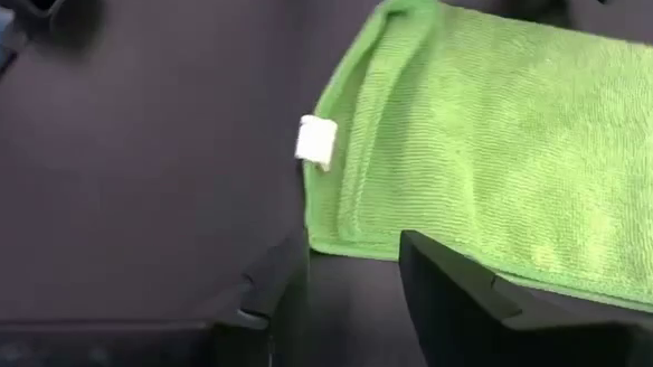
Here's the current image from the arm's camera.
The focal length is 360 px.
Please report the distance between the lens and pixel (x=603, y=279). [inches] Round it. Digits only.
7
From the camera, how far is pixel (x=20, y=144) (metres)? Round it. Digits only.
0.18
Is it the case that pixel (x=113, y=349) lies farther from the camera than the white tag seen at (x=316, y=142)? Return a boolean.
false
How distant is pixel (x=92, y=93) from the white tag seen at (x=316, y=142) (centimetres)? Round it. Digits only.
13
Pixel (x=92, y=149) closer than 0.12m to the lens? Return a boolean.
false
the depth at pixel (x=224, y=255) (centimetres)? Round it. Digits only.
17
